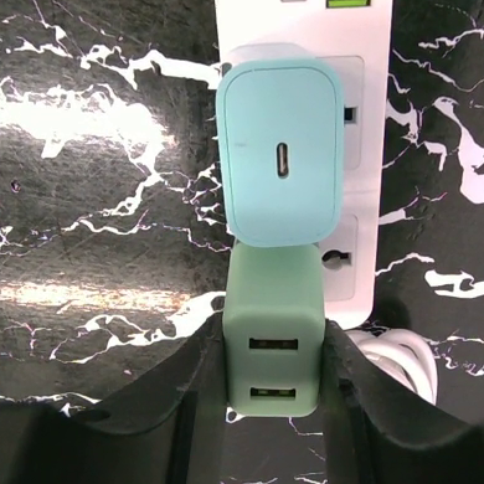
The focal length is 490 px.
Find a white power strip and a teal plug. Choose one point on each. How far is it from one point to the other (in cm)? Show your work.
White power strip: pixel (310, 9), depth ≈ 13.1 cm
Teal plug: pixel (274, 322), depth ≈ 12.4 cm
Difference across the image ≈ 8.5 cm
Depth difference = 13.1 - 12.4 = 0.7 cm
Distance = sqrt(difference across the image^2 + depth difference^2) = sqrt(8.5^2 + 0.7^2) = 8.5 cm
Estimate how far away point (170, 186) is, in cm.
18.3
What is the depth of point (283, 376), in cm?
13.2
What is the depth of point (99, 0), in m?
0.151
